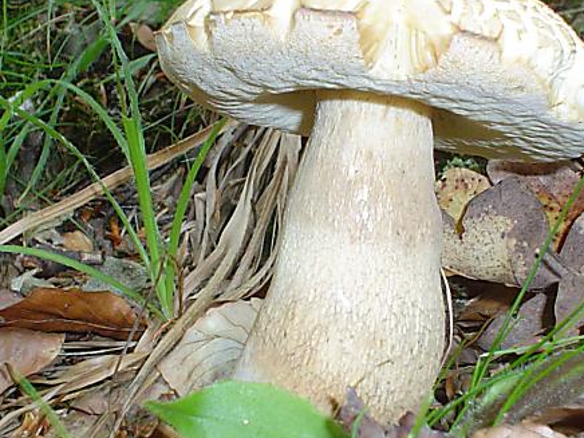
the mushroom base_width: 5cm
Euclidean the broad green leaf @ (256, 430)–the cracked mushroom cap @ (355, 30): 10cm
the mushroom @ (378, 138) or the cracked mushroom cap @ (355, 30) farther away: The mushroom
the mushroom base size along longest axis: 9cm
